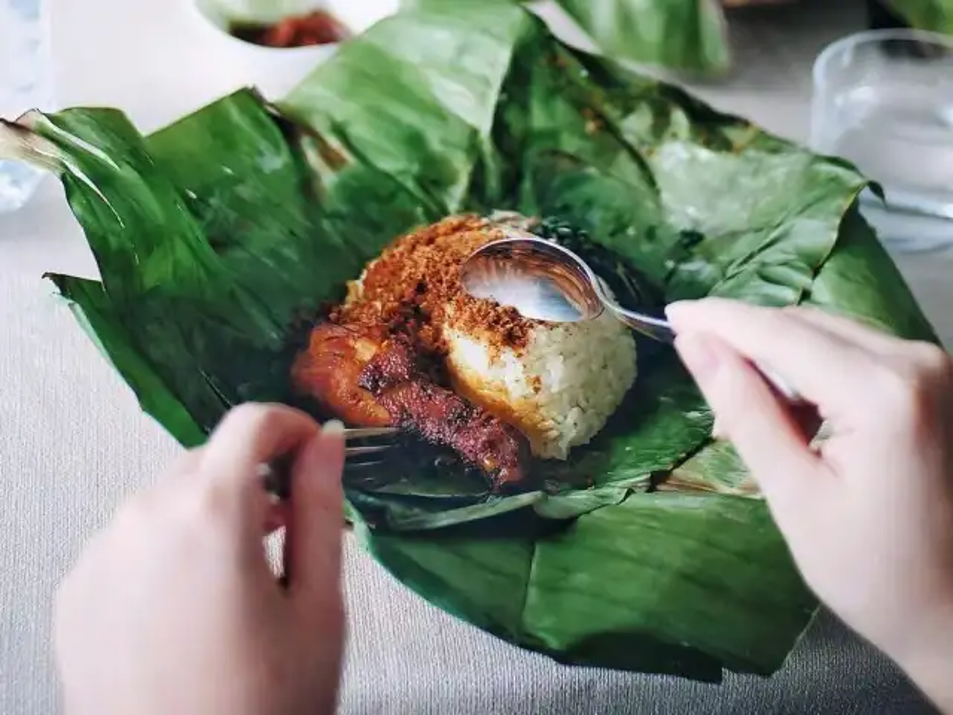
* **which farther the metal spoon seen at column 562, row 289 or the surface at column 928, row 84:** surface at column 928, row 84
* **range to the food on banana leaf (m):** 0.742
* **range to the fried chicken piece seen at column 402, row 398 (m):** 0.721
